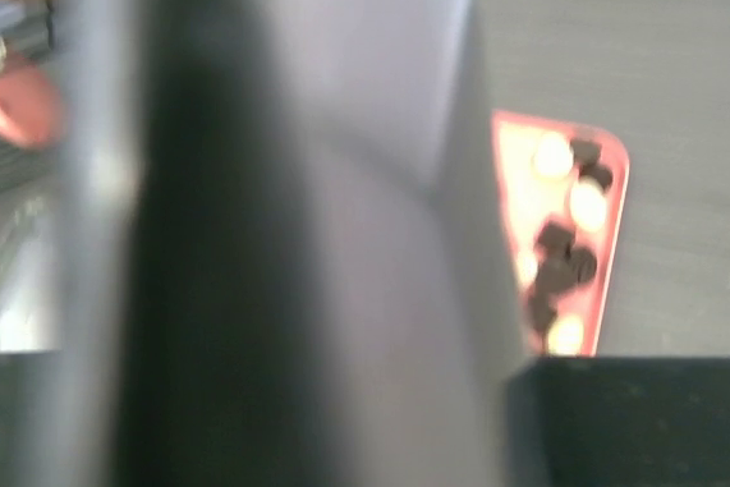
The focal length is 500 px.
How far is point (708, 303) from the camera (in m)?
0.377
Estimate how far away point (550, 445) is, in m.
0.031
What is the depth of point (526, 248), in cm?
41.7
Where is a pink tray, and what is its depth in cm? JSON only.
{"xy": [533, 201], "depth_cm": 43.1}
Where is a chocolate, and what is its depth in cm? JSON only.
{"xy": [556, 239], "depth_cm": 40.4}
